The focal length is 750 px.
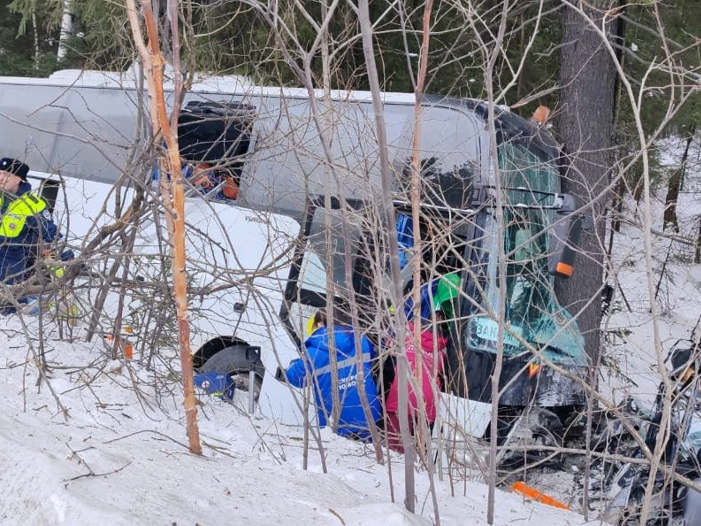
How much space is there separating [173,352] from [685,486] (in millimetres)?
3070

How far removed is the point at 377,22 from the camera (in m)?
3.80

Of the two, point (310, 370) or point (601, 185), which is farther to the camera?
point (601, 185)

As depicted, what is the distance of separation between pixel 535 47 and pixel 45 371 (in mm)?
7683

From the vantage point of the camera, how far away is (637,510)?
421 cm

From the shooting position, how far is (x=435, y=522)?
2.66m

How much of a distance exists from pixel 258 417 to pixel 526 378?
71.0 inches

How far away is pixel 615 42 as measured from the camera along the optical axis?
23.5 feet

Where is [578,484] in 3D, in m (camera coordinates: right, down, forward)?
(1.47, 1.43, 4.83)

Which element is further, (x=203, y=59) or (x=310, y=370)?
(x=203, y=59)

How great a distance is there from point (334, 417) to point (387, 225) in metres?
1.62

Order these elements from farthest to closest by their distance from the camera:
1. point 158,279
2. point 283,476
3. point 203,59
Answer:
point 203,59 > point 158,279 > point 283,476

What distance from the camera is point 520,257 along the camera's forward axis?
4882mm

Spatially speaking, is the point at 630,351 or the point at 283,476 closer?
the point at 283,476

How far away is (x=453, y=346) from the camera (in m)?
4.71

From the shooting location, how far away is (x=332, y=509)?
2699mm

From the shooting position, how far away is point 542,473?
5.06m

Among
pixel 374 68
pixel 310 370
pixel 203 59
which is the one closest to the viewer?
pixel 374 68

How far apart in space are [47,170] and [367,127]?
4.64 meters

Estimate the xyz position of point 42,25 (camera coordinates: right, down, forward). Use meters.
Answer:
(-5.18, -4.00, 12.60)

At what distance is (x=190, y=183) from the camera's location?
3379 mm

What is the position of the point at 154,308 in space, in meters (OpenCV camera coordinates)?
(-1.18, 0.27, 4.49)

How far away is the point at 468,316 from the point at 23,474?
2.20 meters
